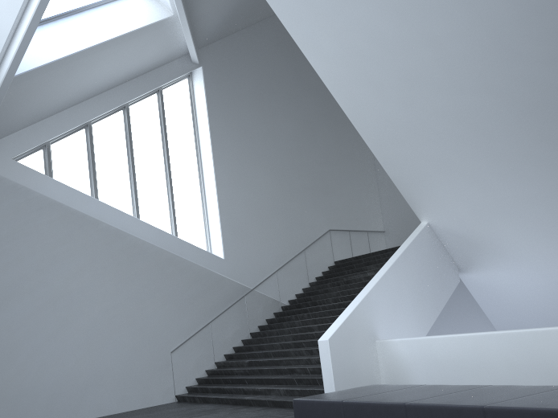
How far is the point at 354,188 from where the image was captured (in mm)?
26219

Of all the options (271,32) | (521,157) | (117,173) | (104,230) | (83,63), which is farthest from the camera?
(271,32)

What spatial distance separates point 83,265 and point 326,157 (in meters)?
10.9

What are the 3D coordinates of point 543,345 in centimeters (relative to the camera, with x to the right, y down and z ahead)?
(403, 208, 1098)

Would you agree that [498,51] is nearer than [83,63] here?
Yes

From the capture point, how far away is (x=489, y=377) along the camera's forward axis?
38.9 ft

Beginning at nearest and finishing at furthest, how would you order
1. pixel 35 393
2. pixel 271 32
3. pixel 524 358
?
pixel 524 358 → pixel 35 393 → pixel 271 32

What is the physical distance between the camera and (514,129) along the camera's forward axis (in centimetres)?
1271

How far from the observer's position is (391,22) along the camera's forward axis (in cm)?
1216

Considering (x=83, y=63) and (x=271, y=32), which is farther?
(x=271, y=32)

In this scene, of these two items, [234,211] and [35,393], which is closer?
[35,393]

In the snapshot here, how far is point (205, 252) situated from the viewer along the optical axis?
65.7ft

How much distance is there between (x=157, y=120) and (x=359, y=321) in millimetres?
9605

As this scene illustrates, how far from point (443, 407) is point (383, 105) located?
319 inches

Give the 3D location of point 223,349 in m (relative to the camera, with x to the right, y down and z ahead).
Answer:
(-1.56, 3.92, 19.79)

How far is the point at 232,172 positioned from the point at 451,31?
11.0m

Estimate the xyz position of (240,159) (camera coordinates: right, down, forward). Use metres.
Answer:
(-1.18, -1.52, 21.93)

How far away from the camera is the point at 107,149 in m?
19.0

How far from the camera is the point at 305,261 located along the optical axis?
2323cm

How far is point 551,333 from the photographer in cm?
1085

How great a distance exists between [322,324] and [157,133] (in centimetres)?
728

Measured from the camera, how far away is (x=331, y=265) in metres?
24.2

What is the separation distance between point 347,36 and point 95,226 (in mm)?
8025
